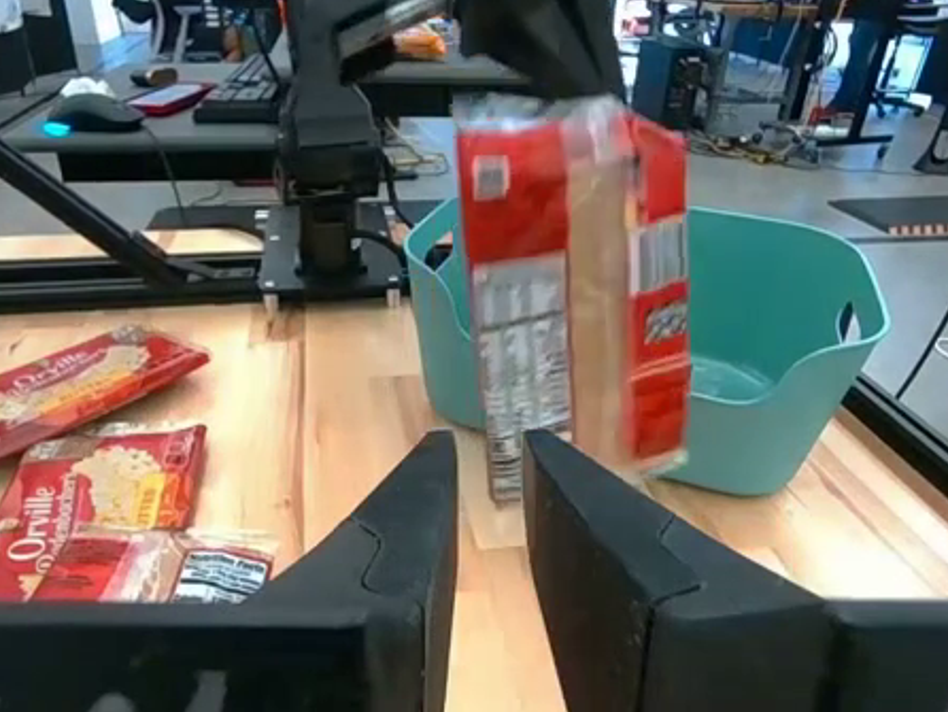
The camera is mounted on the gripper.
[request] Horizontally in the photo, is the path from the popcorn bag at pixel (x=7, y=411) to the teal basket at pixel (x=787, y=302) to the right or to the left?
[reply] Right.
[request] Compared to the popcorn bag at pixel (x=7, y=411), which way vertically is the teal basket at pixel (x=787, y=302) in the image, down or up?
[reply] Up.
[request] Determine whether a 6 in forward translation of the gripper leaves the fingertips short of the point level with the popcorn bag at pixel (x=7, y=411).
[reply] Yes.
